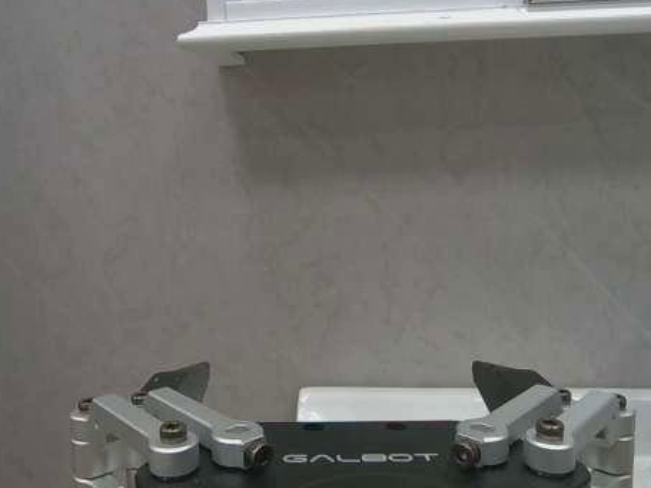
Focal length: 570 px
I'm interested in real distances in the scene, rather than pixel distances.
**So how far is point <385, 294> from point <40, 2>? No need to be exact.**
50 cm or so.

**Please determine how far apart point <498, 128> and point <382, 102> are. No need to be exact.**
~12 cm

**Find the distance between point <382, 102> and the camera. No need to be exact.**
The camera is 60 cm from point <382, 102>.

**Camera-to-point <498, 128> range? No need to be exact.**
Maybe 59 cm.

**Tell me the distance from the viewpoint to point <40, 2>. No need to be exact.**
61 cm, roughly.

